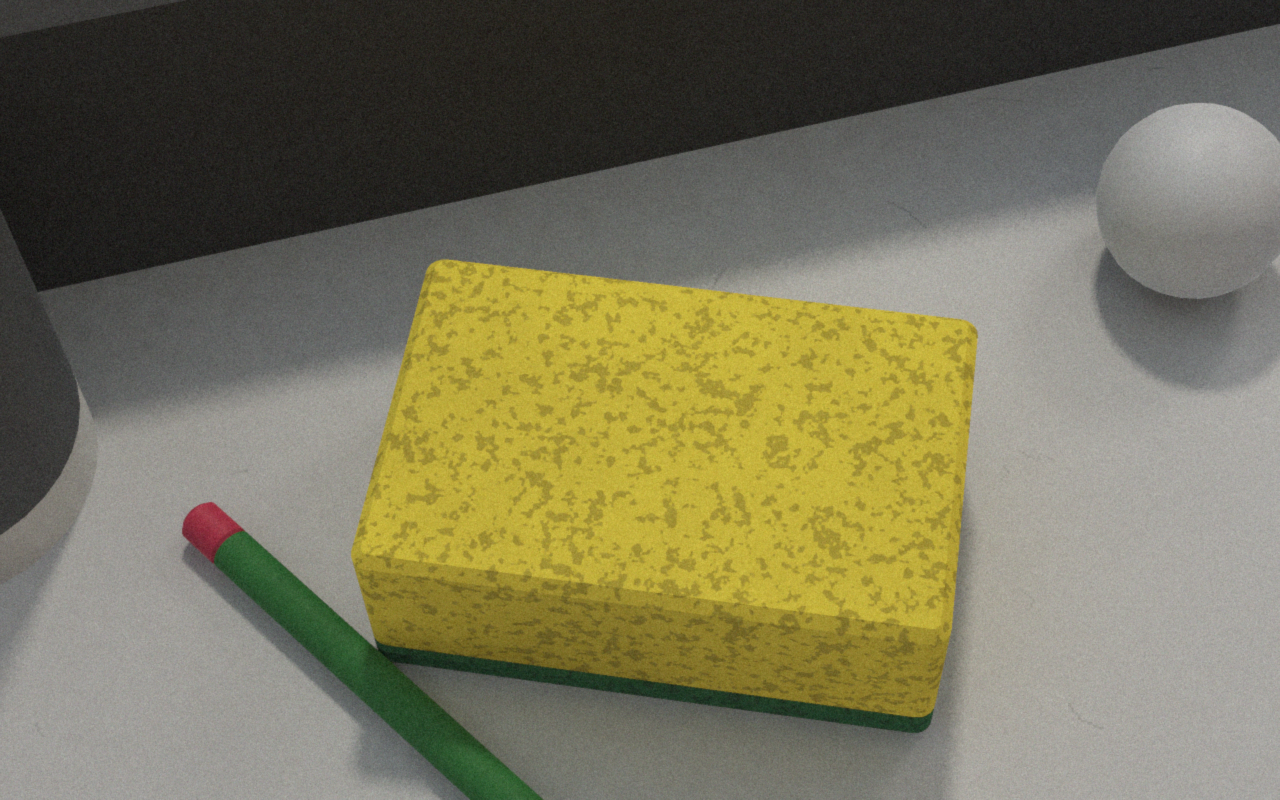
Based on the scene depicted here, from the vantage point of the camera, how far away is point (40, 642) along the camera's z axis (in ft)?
1.322

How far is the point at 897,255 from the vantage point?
44.9 centimetres

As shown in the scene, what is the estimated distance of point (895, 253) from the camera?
44.9 cm

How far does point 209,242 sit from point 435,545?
116 mm

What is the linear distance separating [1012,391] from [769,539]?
8.6 cm

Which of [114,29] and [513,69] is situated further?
[513,69]

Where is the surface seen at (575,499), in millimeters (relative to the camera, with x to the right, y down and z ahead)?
(-11, 18, 372)

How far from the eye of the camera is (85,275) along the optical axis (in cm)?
44.8

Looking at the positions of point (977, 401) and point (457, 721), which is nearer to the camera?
point (457, 721)

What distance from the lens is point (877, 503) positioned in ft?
1.213

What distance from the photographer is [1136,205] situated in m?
0.417

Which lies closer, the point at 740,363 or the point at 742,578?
the point at 742,578

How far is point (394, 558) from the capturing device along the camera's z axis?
14.42 inches

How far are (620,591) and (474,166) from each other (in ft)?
0.414

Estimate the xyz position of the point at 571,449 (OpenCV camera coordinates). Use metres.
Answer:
(-0.012, 0.009, 0.377)

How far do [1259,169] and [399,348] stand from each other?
17.7cm

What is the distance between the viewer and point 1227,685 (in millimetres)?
392
